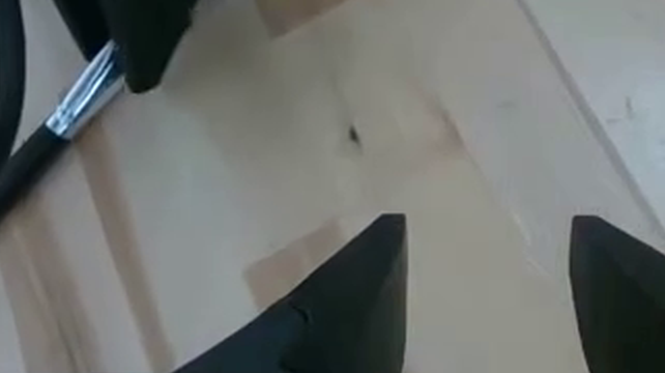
Aligning the TCP with the silver ferrule at (98, 85) requires a shift to the left.
The forward offset of the silver ferrule at (98, 85) from the gripper's fingertips along the tool axis is 6.0 inches.
